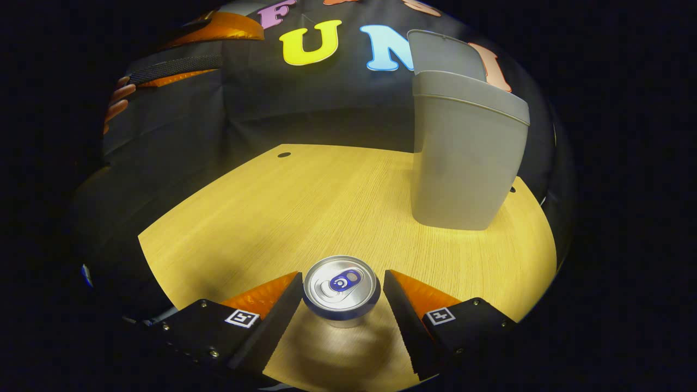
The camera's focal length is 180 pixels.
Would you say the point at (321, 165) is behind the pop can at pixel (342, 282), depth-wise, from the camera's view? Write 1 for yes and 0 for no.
1

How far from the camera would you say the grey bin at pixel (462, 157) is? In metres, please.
approx. 0.207 metres

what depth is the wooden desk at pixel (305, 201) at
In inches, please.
approx. 15.2 inches

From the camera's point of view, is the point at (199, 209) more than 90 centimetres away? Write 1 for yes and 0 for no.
0

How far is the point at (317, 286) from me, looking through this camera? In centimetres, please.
approx. 12.8 centimetres

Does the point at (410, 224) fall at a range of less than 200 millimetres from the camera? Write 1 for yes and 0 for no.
0

